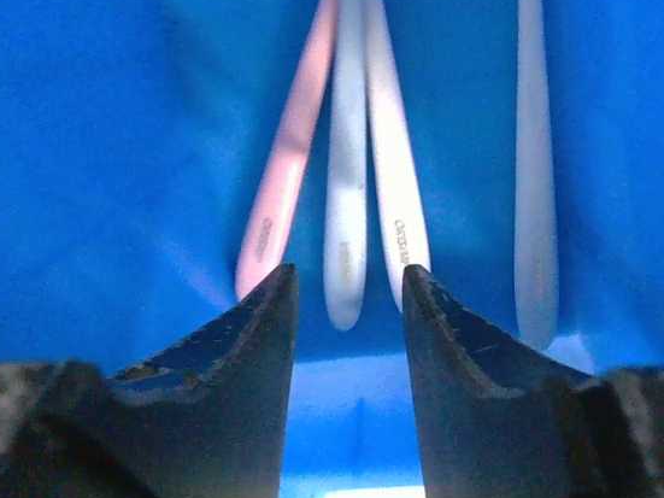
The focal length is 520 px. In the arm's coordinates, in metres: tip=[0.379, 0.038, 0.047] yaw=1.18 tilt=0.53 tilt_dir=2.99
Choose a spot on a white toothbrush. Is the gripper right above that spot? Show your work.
White toothbrush: pixel (401, 217)
Where the gripper would land: (364, 228)
Error right in the picture ≈ 0.013 m
Error up in the picture ≈ 0.005 m
Picture right, in the arm's axes = (cos(yaw), sin(yaw)) = (cos(1.18), sin(1.18)) = (0.381, 0.925)
Picture up, in the arm's axes = (-sin(yaw), cos(yaw)) = (-0.925, 0.381)
Move = error right · picture right + error up · picture up = 0.013 · (0.381, 0.925) + 0.005 · (-0.925, 0.381) = (0.000, 0.014) m
Goal = tip + move = (0.379, 0.038) + (0.000, 0.014) = (0.379, 0.052) m
Distance to move = √(0.000² + 0.014²) = 0.014 m
Lined up (within 0.02 m)? 0.014 < 0.02, so yes
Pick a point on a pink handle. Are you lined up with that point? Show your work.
Pink handle: pixel (266, 233)
Where the gripper would land: (364, 228)
Error right in the picture ≈ -0.035 m
Error up in the picture ≈ -0.004 m
Picture right, in the arm's axes = (cos(yaw), sin(yaw)) = (cos(1.18), sin(1.18)) = (0.381, 0.925)
Picture up, in the arm's axes = (-sin(yaw), cos(yaw)) = (-0.925, 0.381)
Move = error right · picture right + error up · picture up = -0.035 · (0.381, 0.925) + (-0.004) · (-0.925, 0.381) = (-0.010, -0.034) m
Goal = tip + move = (0.379, 0.038) + (-0.010, -0.034) = (0.369, 0.004) m
Distance to move = √((-0.010)² + (-0.034)²) = 0.035 m
Lined up (within 0.02 m)? 0.035 ≥ 0.02, so no
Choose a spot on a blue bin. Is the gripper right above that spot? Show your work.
Blue bin: pixel (68, 54)
Where the gripper would land: (364, 228)
Error right in the picture ≈ -0.068 m
Error up in the picture ≈ 0.062 m
Picture right, in the arm's axes = (cos(yaw), sin(yaw)) = (cos(1.18), sin(1.18)) = (0.381, 0.925)
Picture up, in the arm's axes = (-sin(yaw), cos(yaw)) = (-0.925, 0.381)
Move = error right · picture right + error up · picture up = -0.068 · (0.381, 0.925) + 0.062 · (-0.925, 0.381) = (-0.083, -0.039) m
Goal = tip + move = (0.379, 0.038) + (-0.083, -0.039) = (0.296, -0.001) m
Distance to move = √((-0.083)² + (-0.039)²) = 0.092 m
Lined up (within 0.02 m)? 0.092 ≥ 0.02, so no
